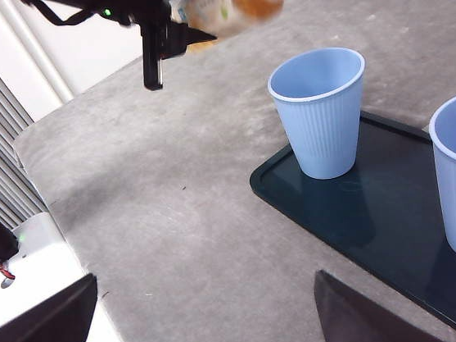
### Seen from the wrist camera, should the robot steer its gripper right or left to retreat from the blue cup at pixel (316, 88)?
left

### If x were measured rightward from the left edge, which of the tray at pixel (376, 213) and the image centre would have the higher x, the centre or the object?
the object

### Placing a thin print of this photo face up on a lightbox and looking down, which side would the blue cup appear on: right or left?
right

